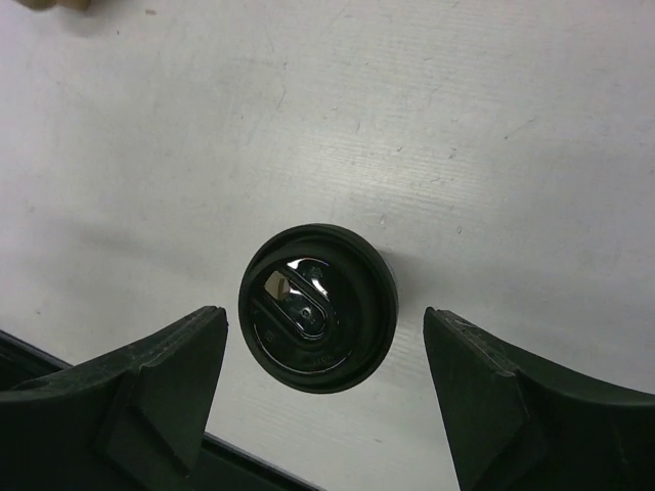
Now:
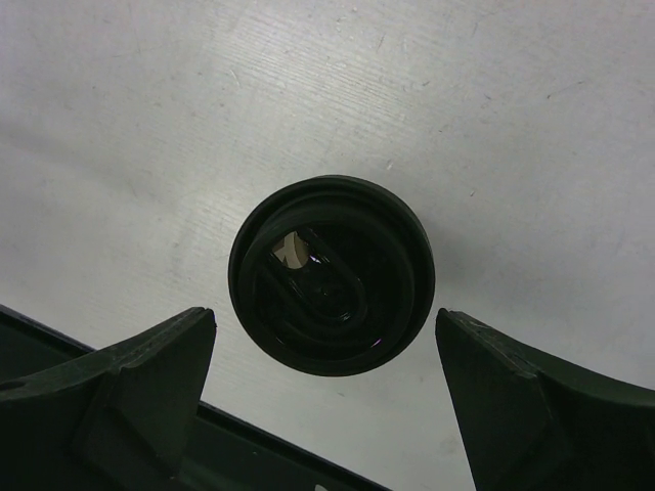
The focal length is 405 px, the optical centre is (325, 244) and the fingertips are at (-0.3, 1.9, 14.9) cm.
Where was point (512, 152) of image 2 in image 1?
[486, 190]
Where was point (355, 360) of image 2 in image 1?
[333, 370]
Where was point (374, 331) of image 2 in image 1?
[344, 344]
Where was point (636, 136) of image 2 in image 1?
[598, 154]
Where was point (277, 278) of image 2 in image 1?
[267, 309]
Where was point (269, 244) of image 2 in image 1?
[262, 278]
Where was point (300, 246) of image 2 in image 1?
[284, 282]
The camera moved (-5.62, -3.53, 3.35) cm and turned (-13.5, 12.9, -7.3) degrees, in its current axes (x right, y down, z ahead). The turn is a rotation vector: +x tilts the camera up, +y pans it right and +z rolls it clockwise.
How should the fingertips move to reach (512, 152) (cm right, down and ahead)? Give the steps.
In image 1: (486, 190)
Lens distortion: small
With the camera's turn undone = (486, 190) rotated by (13.5, -12.9, 7.3) degrees = (405, 110)
Parallax in x = 405 - 512 = -107 px
Pixels from centre = 405 - 325 = 80 px
Depth = (focal length * move right - pixels from centre * move ahead) / parallax = (405 * (-5.62) - 80 * 3.35) / (-107) = (-2276.1 - 268) / (-107) = -2544.1 / (-107) = 23.8 cm
Right of the camera = (x - centre x) * depth / focal length = (512 - 325) * 23.8 / 405 = 11.0 cm
Down from the camera = (y - centre y) * depth / focal length = (152 - 244) * 23.8 / 405 = -5.4 cm
From the fingertips = (right, down, depth) - fingertips = (11.0, -5.4, 23.8) - (-0.3, 1.9, 14.9) = (11.3, -7.3, 8.9) cm
Between the fingers? no
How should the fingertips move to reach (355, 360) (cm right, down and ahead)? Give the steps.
In image 1: (333, 370)
Lens distortion: small
With the camera's turn undone = (333, 370) rotated by (13.5, -12.9, 7.3) degrees = (232, 267)
Parallax in x = 232 - 355 = -123 px
Pixels from centre = 232 - 325 = -93 px
Depth = (focal length * move right - pixels from centre * move ahead) / parallax = (405 * (-5.62) - (-93) * 3.35) / (-123) = (-2276.1 - (-311.55)) / (-123) = -1964.55 / (-123) = 16.0 cm
Right of the camera = (x - centre x) * depth / focal length = (355 - 325) * 16.0 / 405 = 1.2 cm
Down from the camera = (y - centre y) * depth / focal length = (360 - 244) * 16.0 / 405 = 4.6 cm
From the fingertips = (right, down, depth) - fingertips = (1.2, 4.6, 16.0) - (-0.3, 1.9, 14.9) = (1.5, 2.7, 1.1) cm
Between the fingers? no
